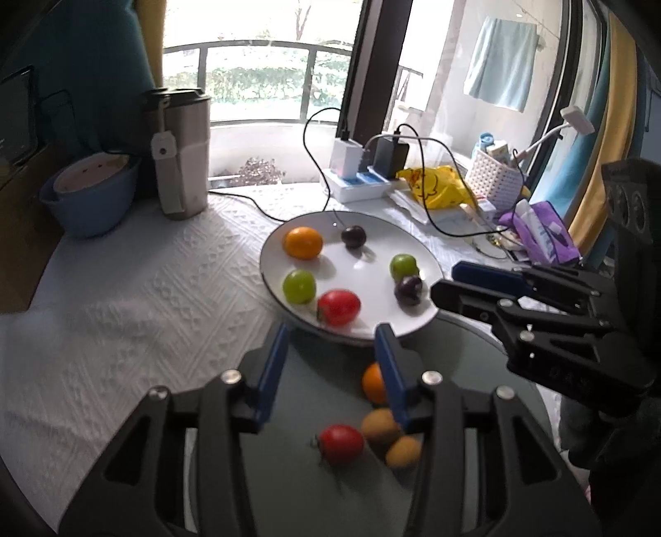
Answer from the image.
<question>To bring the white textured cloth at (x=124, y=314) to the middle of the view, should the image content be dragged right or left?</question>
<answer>right</answer>
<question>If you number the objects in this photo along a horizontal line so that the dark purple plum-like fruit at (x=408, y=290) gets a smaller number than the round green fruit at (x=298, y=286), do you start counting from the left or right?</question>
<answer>right</answer>
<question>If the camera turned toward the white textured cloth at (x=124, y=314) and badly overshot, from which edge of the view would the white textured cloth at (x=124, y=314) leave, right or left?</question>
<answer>right</answer>
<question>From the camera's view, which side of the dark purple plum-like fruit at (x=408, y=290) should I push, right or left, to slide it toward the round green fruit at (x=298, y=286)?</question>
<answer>right</answer>
